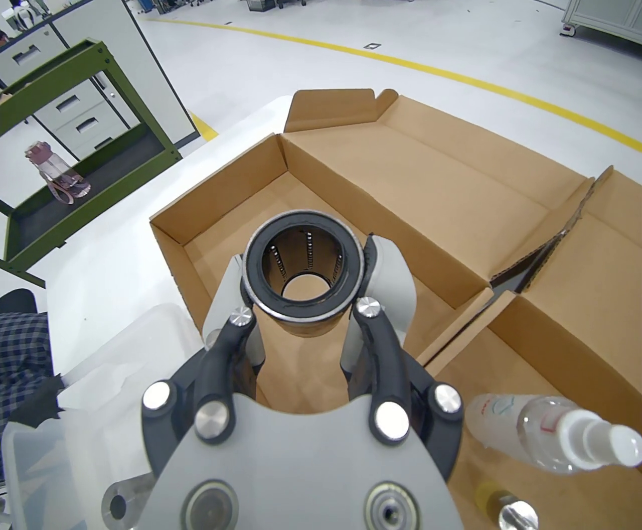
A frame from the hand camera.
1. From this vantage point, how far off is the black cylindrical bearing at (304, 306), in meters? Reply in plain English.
The camera sees the black cylindrical bearing at (304, 306) at a depth of 0.098 m.
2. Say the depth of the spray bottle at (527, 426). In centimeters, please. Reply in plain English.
Along the camera's viewing axis, the spray bottle at (527, 426) is 11.3 cm out.
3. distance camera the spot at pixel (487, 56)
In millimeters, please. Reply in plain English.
The estimated depth of the spot at pixel (487, 56) from the camera is 1593 mm.
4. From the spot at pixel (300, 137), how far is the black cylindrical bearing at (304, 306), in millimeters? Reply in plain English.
The black cylindrical bearing at (304, 306) lies at a distance from the spot at pixel (300, 137) of about 296 mm.
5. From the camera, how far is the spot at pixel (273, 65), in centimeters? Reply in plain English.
From the viewpoint of this photo, the spot at pixel (273, 65) is 211.8 cm away.
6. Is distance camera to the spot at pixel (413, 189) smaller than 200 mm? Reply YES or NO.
NO
